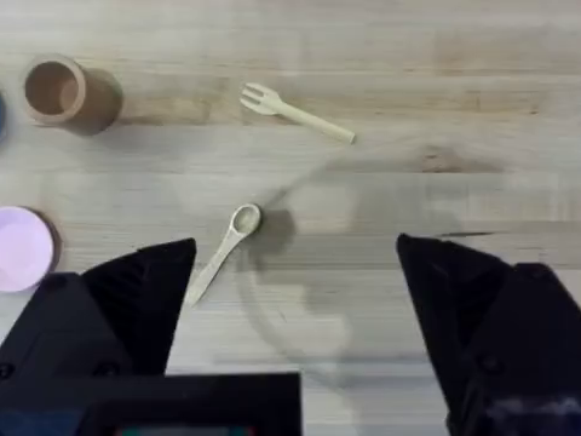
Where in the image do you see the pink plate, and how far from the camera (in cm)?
[9, 247], 41.6 cm

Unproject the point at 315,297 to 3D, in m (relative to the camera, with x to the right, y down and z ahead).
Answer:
(0.023, 0.075, 0.418)

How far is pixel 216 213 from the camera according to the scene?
1.372ft

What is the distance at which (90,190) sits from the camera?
419 millimetres

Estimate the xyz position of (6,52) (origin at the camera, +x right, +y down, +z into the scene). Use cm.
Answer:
(-27.0, -15.7, 41.8)

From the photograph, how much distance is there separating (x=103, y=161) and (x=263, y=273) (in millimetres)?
184

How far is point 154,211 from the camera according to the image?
41.9 centimetres

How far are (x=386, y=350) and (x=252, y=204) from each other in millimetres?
187

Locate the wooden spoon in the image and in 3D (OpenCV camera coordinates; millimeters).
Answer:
[222, 252], at (-64, 32, 416)

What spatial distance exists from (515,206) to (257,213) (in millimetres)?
242

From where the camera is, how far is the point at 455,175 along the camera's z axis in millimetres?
416

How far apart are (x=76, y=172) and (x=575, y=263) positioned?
0.478 meters

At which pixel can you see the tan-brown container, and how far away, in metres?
(58, 92), 0.403 metres

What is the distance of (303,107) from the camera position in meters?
0.416

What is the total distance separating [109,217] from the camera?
420 millimetres

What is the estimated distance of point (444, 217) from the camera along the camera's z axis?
0.416m

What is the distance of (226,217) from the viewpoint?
1.372 feet

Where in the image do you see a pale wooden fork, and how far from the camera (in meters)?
[294,113], 0.411 meters
